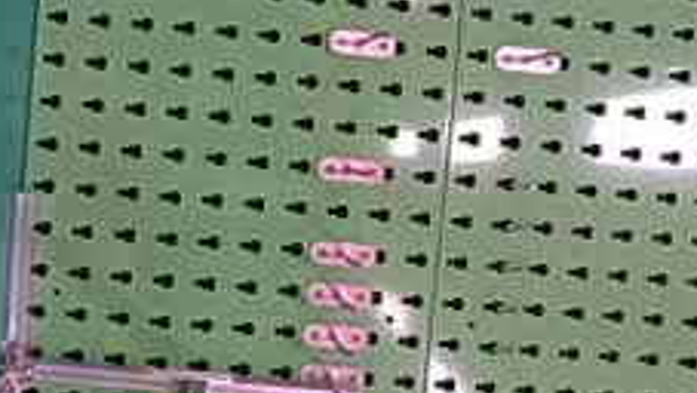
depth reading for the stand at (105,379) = 75 centimetres
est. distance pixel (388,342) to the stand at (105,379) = 34 centimetres
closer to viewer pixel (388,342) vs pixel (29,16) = Pixel (29,16)
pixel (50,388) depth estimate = 76 centimetres
